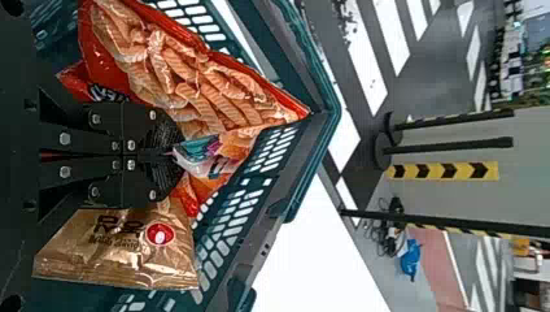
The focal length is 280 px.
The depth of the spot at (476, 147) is 6ft.
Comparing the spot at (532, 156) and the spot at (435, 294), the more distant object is the spot at (435, 294).
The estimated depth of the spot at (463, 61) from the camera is 17ft.
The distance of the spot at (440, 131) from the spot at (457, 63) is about 10ft.
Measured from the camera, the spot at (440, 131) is 9ft away.
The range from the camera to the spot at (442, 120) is 8ft.
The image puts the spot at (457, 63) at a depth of 16ft.
